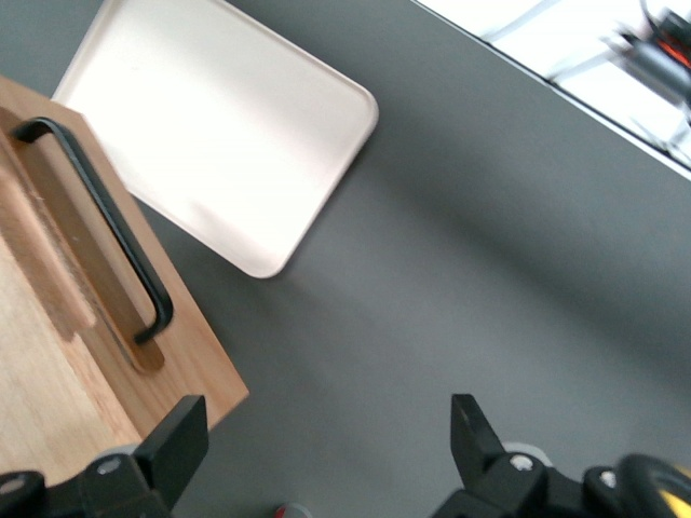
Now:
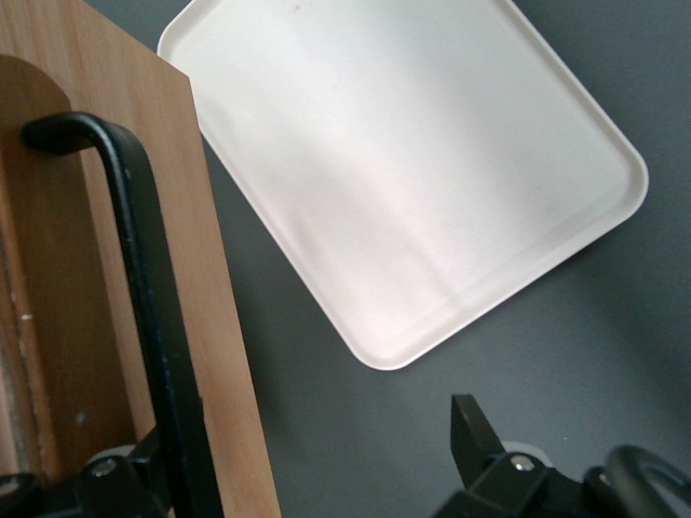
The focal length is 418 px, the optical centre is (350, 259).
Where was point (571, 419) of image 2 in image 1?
[396, 258]
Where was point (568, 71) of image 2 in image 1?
[307, 54]
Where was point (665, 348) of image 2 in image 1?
[428, 192]
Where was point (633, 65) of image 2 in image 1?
[343, 38]
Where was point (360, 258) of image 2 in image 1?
[233, 214]
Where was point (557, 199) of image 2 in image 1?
[333, 130]
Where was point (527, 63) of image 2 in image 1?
[284, 58]
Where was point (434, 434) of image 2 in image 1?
[323, 306]
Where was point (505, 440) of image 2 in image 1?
[366, 290]
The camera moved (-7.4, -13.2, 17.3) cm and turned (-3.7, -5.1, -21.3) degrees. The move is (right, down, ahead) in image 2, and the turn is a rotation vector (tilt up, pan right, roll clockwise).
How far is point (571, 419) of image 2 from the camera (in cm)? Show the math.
Match in image 1: (396, 258)
Lens distortion: small
With the camera's turn undone = (396, 258) rotated by (3.7, 5.1, 21.3) degrees = (436, 255)
Disparity in y = 255 − 419 = -164 px
Pixels from centre = 255 − 259 = -4 px
Depth = (focal length × move down − pixels from centre × move ahead) / disparity = (418 × (-13.2) − (-4) × 17.3) / (-164) = (-5517.6 − (-69.2)) / (-164) = -5448.4 / (-164) = 33.2 cm
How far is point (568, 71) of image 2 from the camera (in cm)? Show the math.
Match in image 1: (307, 54)
Lens distortion: small
With the camera's turn undone = (307, 54) rotated by (3.7, 5.1, 21.3) degrees = (428, 24)
Disparity in x = 428 − 568 = -140 px
Pixels from centre = 428 − 350 = 78 px
Depth = (focal length × move right − pixels from centre × move ahead) / disparity = (418 × (-7.4) − 78 × 17.3) / (-140) = (-3093.2 − 1349.4) / (-140) = -4442.6 / (-140) = 31.7 cm
